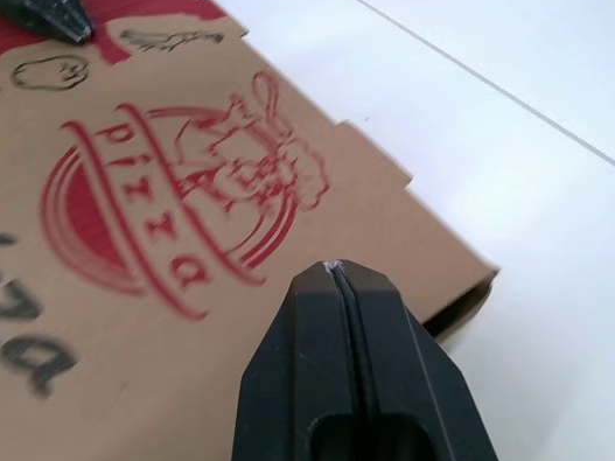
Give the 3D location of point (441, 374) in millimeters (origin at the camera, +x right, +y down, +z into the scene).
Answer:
(19, 21, 66)

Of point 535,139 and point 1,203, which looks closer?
point 1,203

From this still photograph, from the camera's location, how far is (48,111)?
140 mm

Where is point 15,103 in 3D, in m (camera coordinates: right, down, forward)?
(-0.092, -0.040, 0.140)

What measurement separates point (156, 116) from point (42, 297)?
0.220ft

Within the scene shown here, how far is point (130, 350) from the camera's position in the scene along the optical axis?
98mm

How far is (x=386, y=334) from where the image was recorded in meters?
0.069

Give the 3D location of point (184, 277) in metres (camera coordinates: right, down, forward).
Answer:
(-0.030, 0.011, 0.111)

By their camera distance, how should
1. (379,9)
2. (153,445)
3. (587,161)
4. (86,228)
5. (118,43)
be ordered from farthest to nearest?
1. (379,9)
2. (587,161)
3. (118,43)
4. (86,228)
5. (153,445)

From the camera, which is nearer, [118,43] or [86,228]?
[86,228]

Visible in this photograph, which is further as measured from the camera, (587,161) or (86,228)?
(587,161)

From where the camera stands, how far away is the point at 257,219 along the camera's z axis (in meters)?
0.124

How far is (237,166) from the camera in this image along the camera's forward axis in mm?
135

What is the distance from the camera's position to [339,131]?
150 millimetres

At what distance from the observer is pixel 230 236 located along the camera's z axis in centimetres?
12.0

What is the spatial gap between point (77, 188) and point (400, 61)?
17.1cm

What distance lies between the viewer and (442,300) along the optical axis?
113 millimetres

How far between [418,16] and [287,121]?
0.502 ft

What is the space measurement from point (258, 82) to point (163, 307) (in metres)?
0.090

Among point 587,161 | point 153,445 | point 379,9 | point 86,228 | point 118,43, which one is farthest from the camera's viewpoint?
point 379,9

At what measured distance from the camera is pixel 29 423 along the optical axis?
3.41 inches

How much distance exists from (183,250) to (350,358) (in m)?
0.063
